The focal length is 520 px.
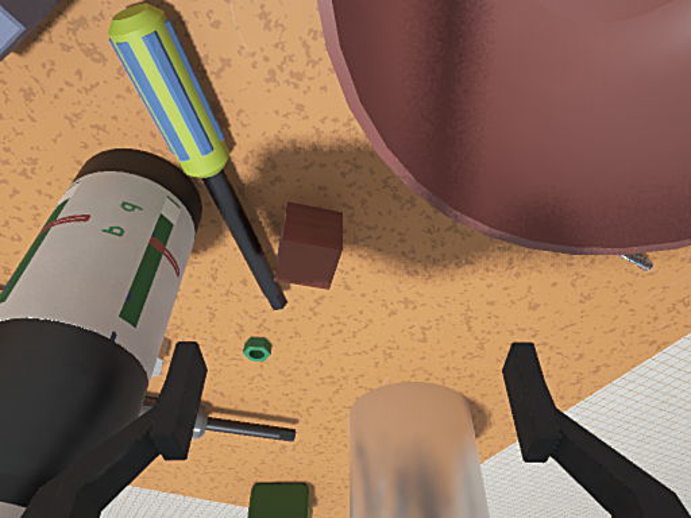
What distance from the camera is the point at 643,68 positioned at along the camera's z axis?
0.161 m

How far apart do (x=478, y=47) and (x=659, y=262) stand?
0.144 meters

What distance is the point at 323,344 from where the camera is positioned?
0.277m

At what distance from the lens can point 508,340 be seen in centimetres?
27.4

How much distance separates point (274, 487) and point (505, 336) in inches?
9.05

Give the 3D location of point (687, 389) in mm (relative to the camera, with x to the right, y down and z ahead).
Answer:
(1204, 458, 1821)

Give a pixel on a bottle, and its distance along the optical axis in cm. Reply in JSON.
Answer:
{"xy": [89, 314], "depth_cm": 14.0}

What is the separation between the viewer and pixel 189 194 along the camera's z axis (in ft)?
0.648

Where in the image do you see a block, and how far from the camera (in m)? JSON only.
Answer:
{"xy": [309, 246], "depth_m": 0.195}

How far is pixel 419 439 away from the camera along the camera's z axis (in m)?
0.276

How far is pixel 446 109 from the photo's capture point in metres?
0.150

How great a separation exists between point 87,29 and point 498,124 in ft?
0.432

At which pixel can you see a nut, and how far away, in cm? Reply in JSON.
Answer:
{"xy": [257, 348], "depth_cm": 26.8}

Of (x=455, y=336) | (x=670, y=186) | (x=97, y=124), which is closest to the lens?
(x=670, y=186)

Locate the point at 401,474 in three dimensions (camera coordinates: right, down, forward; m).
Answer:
(0.029, 0.110, 0.265)

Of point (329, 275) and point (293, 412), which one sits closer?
point (329, 275)

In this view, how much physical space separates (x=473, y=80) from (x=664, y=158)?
0.065 m

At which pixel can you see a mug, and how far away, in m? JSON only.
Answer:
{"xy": [415, 455], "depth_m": 0.270}

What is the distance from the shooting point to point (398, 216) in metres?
0.214

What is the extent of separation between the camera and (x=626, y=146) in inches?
6.42

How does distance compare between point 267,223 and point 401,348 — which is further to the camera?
point 401,348

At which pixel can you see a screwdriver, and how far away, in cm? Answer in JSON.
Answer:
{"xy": [186, 123], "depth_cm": 16.5}
